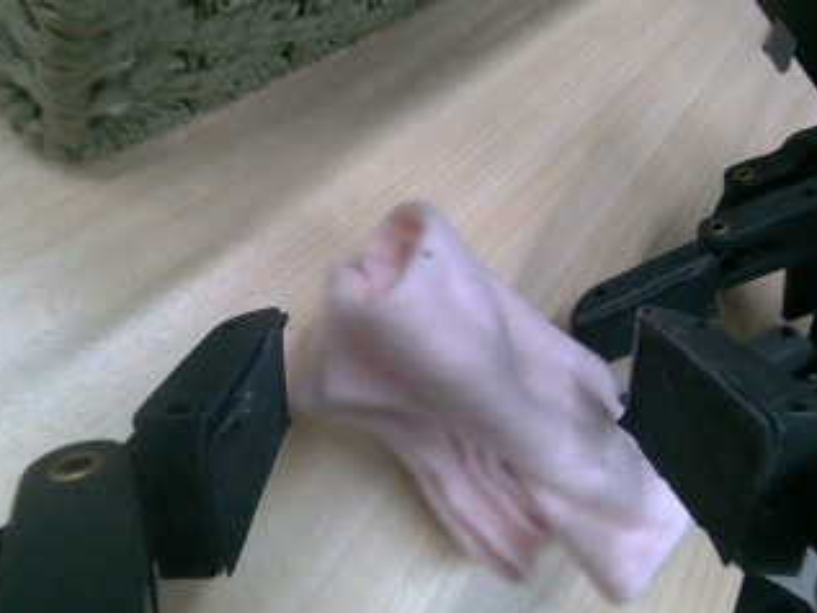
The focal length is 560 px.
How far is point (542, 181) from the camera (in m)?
0.181
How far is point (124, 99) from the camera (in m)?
0.100
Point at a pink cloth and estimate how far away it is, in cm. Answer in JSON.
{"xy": [447, 369], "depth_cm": 10.8}
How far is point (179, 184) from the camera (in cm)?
11.8
